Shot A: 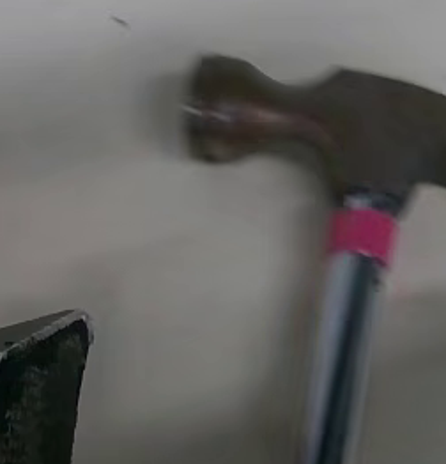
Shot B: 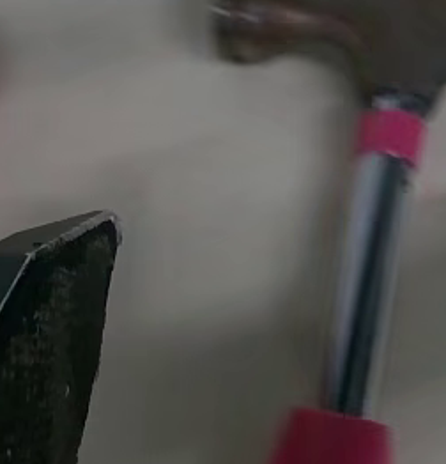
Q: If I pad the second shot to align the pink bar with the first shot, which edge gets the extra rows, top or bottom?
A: Top.
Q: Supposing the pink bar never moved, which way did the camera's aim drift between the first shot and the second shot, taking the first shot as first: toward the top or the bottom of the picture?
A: The bottom.
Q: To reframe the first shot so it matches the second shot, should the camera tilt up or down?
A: Down.
